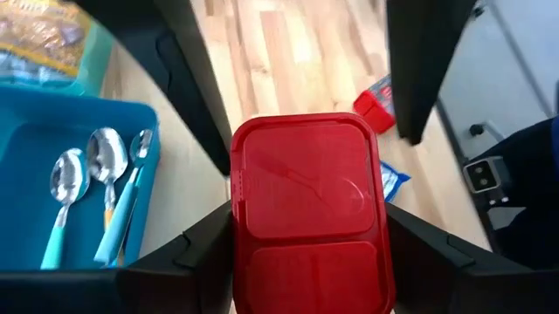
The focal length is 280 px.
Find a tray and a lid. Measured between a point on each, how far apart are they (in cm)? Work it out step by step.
Tray: pixel (35, 118), depth ≈ 33.1 cm
Lid: pixel (305, 209), depth ≈ 8.1 cm
Gap across the image ≈ 30.5 cm
Depth gap = 33.1 - 8.1 = 25.0 cm
Distance = sqrt(gap across the image^2 + depth gap^2) = sqrt(30.5^2 + 25.0^2) = 39.4 cm
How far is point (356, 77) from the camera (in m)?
0.468
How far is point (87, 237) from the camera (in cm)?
30.7
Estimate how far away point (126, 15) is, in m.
0.075
